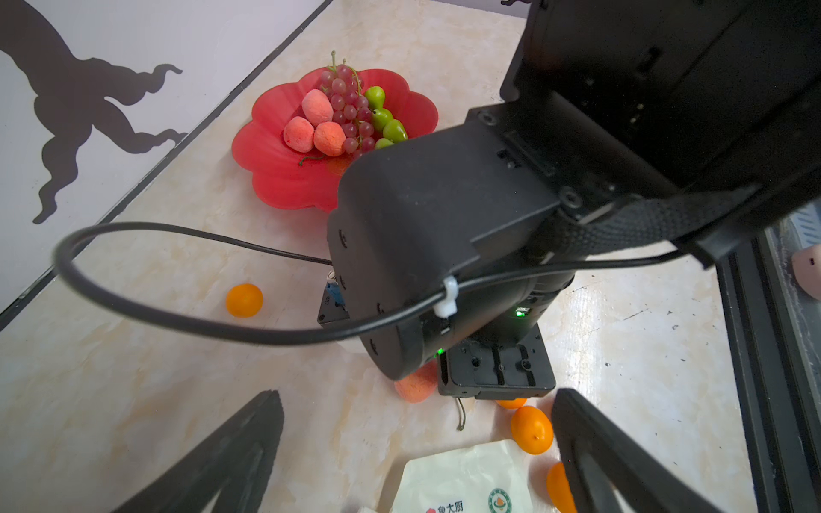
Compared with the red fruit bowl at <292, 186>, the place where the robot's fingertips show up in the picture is lower.
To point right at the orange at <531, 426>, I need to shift 4 inches right and 6 inches down.
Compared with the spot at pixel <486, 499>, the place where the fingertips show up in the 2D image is higher.
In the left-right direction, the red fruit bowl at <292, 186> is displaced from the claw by 6 inches left.
